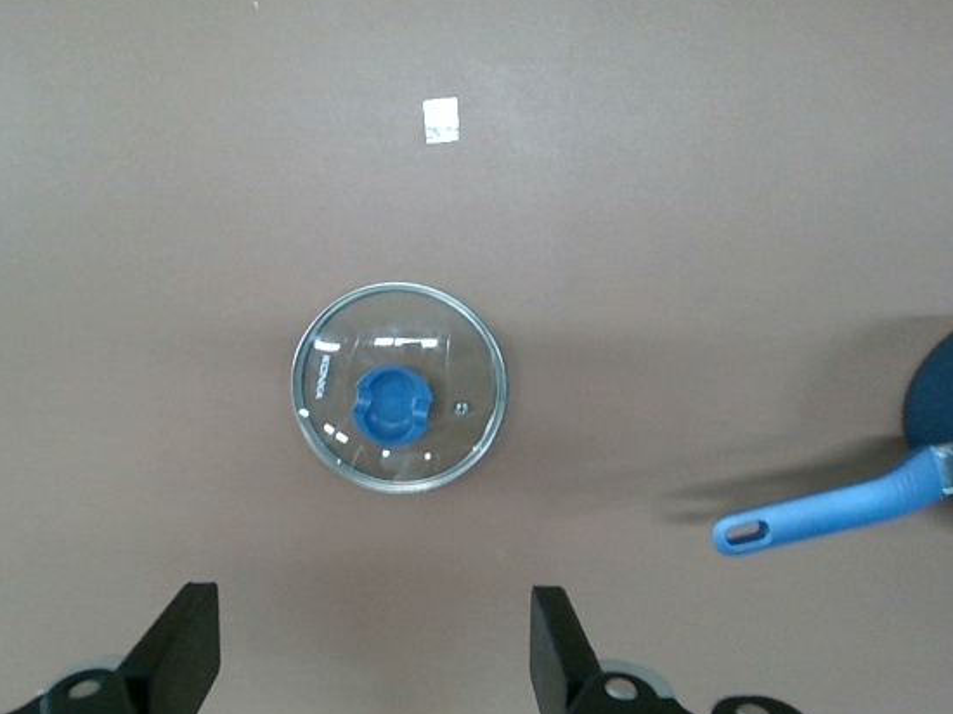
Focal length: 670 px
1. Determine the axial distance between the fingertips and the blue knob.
332 mm
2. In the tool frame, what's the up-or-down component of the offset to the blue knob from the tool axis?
4 mm up
